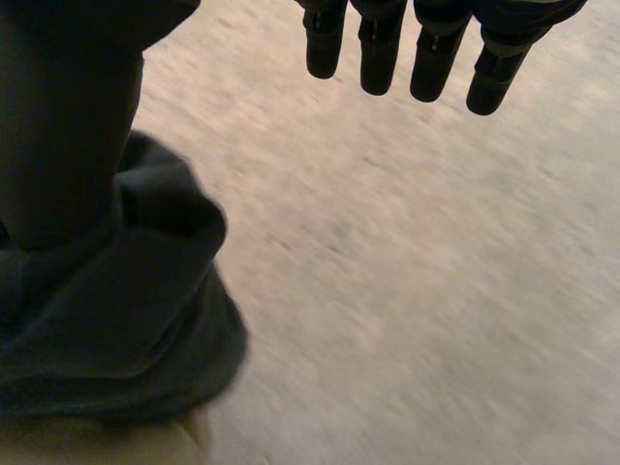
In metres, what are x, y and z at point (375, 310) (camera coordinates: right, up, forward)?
(0.106, -0.125, 0.589)

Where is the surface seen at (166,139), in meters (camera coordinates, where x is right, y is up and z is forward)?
(-0.204, 0.130, 0.553)

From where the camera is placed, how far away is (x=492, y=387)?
610mm

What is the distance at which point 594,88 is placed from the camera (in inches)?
23.81

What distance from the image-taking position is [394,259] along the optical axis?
0.589 meters

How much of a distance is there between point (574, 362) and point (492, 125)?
410 millimetres

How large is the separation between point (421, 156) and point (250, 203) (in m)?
0.272

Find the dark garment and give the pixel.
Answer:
[127, 321]

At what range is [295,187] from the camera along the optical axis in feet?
1.879

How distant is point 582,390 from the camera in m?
0.622

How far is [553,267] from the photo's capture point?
61.0cm

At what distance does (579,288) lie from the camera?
615 mm

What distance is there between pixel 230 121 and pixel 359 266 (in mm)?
291

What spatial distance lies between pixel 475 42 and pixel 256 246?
1.514ft

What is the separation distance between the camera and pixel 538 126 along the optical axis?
0.600m
